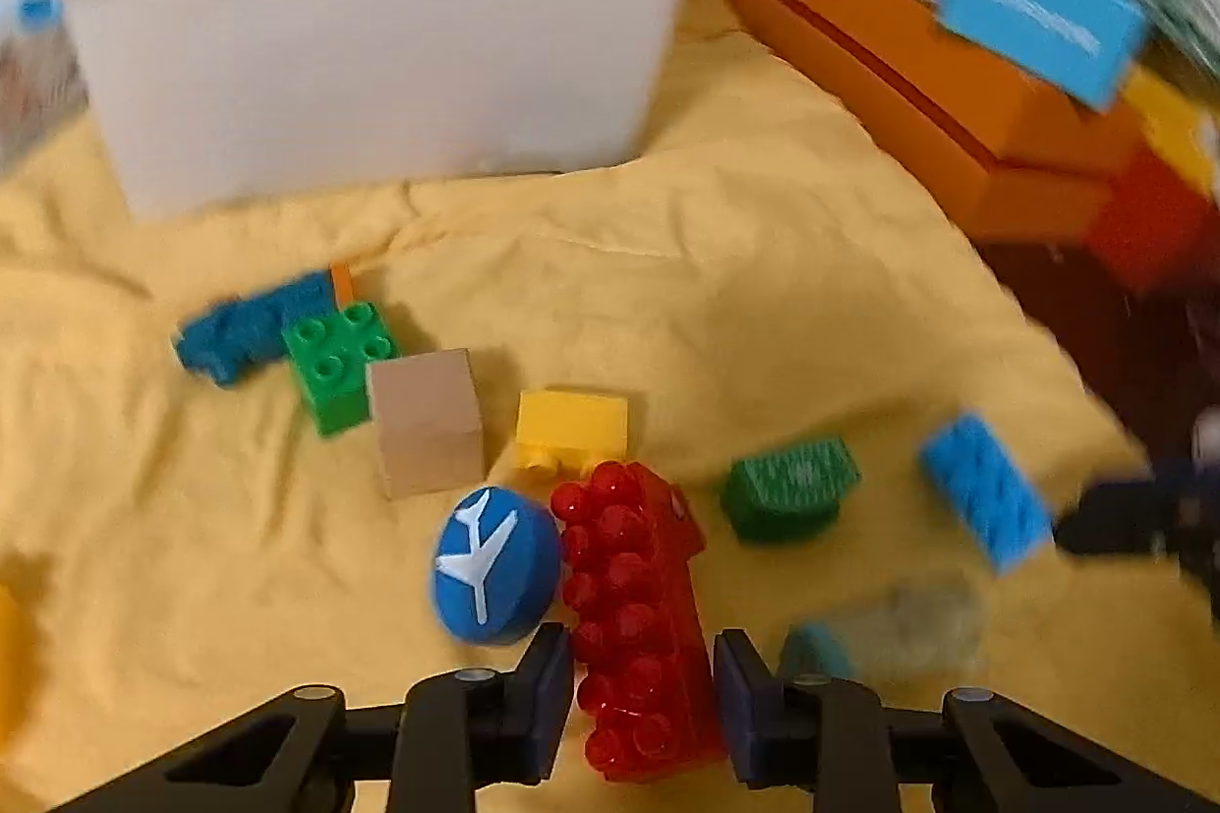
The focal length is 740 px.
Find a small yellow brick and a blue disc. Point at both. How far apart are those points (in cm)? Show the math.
Small yellow brick: pixel (570, 427), depth: about 20.9 cm
Blue disc: pixel (493, 564), depth: about 16.1 cm
Difference in the image plane: about 3.6 cm
Depth difference = 20.9 - 16.1 = 4.8 cm
Straight-line distance = sqrt(difference in the image plane^2 + depth difference^2) = sqrt(3.6^2 + 4.8^2) = 6.0 cm
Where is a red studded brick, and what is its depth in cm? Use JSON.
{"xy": [639, 638], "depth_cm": 14.4}
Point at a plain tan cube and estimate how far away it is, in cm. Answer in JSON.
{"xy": [428, 422], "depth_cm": 18.9}
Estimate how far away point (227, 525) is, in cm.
18.7
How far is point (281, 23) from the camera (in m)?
0.20
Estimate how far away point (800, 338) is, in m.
0.26
